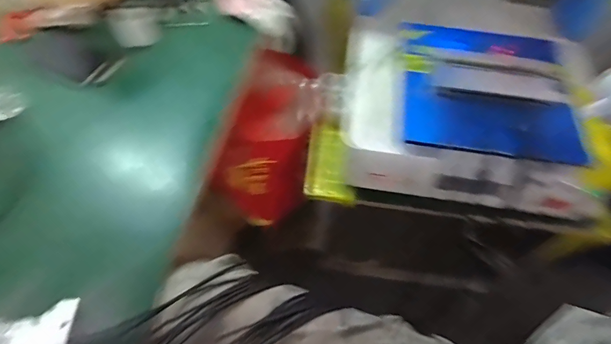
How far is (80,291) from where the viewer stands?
1.936 ft

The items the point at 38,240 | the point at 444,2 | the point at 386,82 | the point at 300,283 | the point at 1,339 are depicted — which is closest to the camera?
the point at 1,339

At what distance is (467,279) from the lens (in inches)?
44.90

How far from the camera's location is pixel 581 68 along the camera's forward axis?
0.703 meters

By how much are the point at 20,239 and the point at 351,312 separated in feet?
1.596

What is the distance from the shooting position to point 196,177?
2.236 ft

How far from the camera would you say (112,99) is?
631 millimetres

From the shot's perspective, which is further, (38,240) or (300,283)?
(300,283)

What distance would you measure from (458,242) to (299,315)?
0.780 m

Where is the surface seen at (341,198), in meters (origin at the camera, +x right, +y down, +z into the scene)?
(0.068, 0.050, 0.734)

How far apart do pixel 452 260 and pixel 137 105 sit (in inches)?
36.81

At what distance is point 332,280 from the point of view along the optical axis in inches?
42.20

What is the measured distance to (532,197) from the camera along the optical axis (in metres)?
0.685

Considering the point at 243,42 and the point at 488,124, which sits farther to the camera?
the point at 243,42

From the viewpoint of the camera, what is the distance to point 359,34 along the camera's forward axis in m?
0.782

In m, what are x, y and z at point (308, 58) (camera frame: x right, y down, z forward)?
(0.007, -0.282, 0.956)

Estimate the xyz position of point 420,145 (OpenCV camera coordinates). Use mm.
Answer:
(183, -42, 617)

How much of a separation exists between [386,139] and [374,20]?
0.287m

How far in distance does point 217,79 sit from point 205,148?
0.398 feet

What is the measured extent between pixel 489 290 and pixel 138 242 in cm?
97.4

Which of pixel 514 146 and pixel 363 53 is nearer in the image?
pixel 514 146

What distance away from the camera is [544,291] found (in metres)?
1.087

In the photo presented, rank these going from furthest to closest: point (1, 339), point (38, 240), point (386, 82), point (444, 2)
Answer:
point (444, 2) → point (386, 82) → point (38, 240) → point (1, 339)
